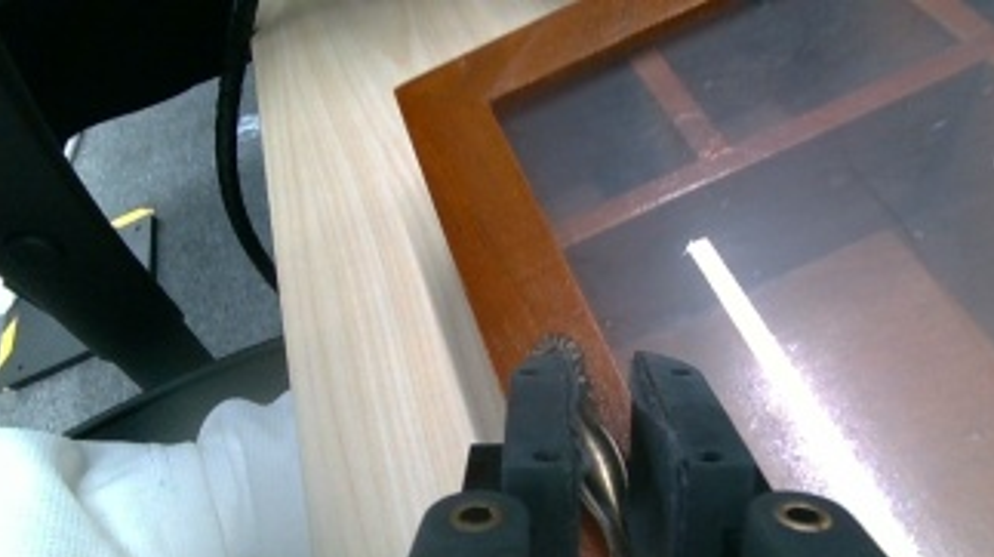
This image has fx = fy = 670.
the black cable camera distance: 14.8in
